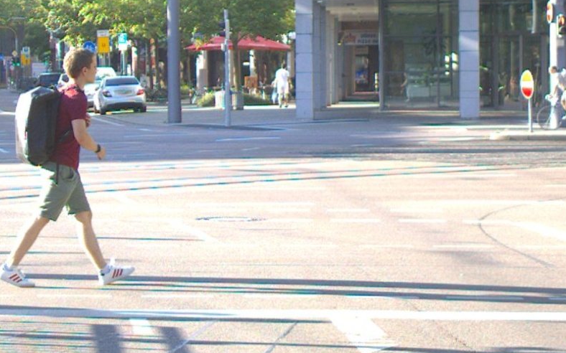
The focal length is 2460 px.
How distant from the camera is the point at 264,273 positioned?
19143 mm

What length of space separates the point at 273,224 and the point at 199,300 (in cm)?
851

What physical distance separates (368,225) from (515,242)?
258 centimetres

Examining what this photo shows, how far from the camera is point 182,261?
2015 cm

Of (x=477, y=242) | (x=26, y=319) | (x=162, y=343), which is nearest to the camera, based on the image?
(x=162, y=343)

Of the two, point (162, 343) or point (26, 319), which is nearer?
point (162, 343)

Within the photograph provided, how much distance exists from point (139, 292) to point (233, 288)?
0.75m

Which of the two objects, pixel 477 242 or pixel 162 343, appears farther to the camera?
pixel 477 242

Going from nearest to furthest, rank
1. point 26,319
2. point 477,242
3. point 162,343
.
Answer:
1. point 162,343
2. point 26,319
3. point 477,242

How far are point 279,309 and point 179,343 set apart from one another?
2.26 m

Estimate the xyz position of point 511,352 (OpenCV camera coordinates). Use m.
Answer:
(1.26, 0.97, 13.79)

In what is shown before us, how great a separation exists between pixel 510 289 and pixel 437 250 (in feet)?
12.5

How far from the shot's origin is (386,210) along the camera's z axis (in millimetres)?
27866

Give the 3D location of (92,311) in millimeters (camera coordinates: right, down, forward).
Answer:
(-1225, 864, 15783)

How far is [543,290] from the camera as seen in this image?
18.0 metres

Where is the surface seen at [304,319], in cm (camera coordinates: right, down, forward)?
(14, 89, 1546)

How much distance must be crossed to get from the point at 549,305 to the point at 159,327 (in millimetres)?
3163

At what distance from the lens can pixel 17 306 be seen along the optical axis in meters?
16.2

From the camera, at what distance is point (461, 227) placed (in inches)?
987

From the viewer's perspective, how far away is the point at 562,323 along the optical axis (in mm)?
15595

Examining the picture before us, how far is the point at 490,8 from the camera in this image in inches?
2959

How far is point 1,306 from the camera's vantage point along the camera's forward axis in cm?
1616

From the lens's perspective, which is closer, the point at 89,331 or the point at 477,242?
the point at 89,331
